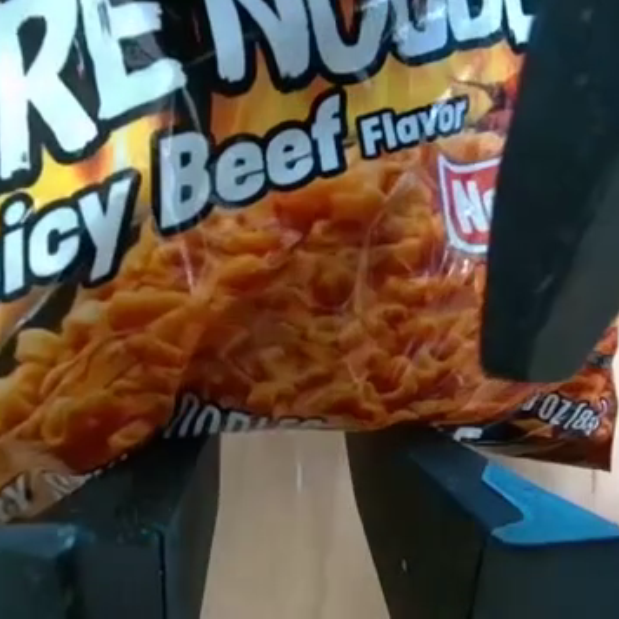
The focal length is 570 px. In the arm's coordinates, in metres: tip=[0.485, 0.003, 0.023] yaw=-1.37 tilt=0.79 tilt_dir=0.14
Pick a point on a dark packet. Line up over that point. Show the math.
Dark packet: pixel (225, 289)
Where the gripper would land: (281, 409)
Offset right in the image ~ -0.014 m
Offset up in the image ~ 0.003 m
Image right, in the arm's axes = (cos(yaw), sin(yaw)) = (cos(-1.37), sin(-1.37)) = (0.199, -0.980)
Image up, in the arm's axes = (-sin(yaw), cos(yaw)) = (0.980, 0.199)
Move = offset right * image right + offset up * image up = -0.014 * (0.199, -0.980) + 0.003 * (0.980, 0.199) = (0.000, 0.014) m
Goal = tip + move = (0.485, 0.003) + (0.000, 0.014) = (0.485, 0.017) m
Length of the move = sqrt(0.000**2 + 0.014**2) = 0.014 m
Lined up to begin with (within 0.02 m)? 0.014 < 0.02, so yes
